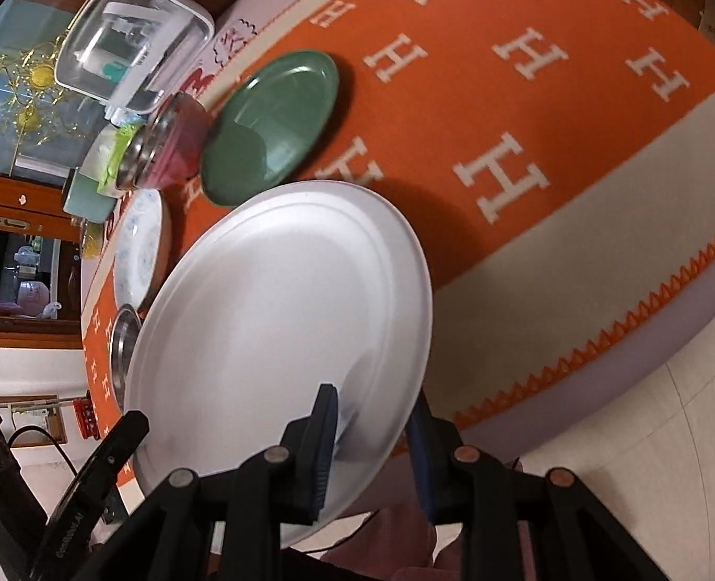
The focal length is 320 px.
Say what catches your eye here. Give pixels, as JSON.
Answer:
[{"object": "tiled floor", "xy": [682, 452]}]

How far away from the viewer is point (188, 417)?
16.6 cm

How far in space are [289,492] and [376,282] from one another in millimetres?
94

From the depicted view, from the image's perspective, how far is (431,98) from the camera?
19.8 centimetres

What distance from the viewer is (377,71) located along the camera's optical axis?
0.736 ft

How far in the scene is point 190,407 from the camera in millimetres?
170

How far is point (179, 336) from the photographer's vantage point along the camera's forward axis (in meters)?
0.201

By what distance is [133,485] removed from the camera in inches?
15.68

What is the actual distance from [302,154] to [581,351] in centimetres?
23.2

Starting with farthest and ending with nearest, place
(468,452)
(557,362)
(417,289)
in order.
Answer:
(557,362) > (417,289) > (468,452)

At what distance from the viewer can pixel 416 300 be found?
0.396 ft

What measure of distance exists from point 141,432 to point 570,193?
0.974 feet

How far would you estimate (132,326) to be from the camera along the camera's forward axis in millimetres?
328

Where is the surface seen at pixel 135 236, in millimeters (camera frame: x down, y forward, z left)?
(-86, 394, 336)

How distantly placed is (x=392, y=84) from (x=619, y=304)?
0.727 feet

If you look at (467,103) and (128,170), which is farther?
(128,170)

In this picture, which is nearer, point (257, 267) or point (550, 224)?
point (550, 224)

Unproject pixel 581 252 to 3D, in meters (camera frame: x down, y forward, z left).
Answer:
(-0.023, 0.143, -0.122)
